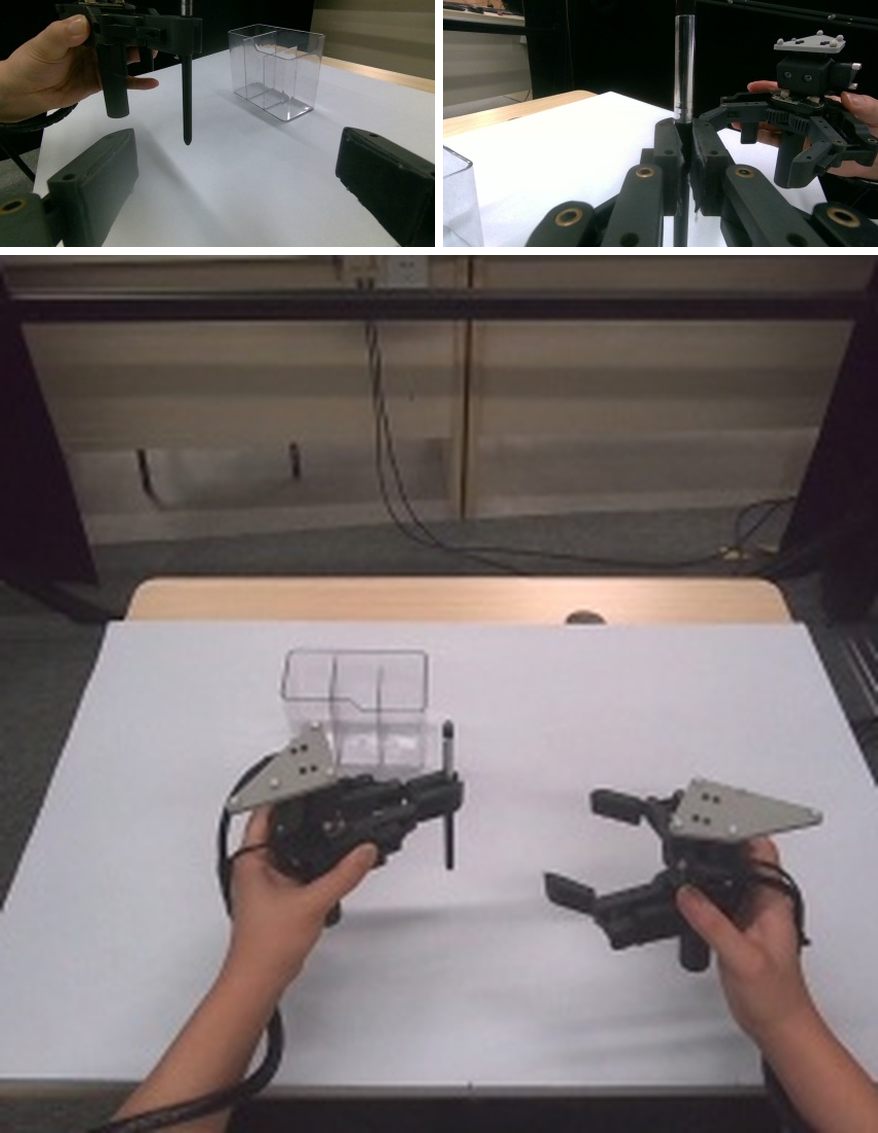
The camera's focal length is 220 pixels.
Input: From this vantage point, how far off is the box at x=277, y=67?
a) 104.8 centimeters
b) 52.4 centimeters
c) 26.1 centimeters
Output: c) 26.1 centimeters
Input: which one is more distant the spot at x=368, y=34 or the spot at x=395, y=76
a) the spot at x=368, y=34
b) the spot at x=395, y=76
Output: a) the spot at x=368, y=34
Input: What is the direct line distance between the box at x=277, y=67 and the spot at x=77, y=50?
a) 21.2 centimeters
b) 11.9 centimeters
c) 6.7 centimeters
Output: a) 21.2 centimeters
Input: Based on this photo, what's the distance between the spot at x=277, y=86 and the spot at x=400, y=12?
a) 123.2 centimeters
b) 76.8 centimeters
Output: a) 123.2 centimeters
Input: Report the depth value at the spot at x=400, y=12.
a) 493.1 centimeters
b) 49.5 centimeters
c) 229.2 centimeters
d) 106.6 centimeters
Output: d) 106.6 centimeters
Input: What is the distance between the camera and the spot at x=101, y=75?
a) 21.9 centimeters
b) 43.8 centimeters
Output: a) 21.9 centimeters
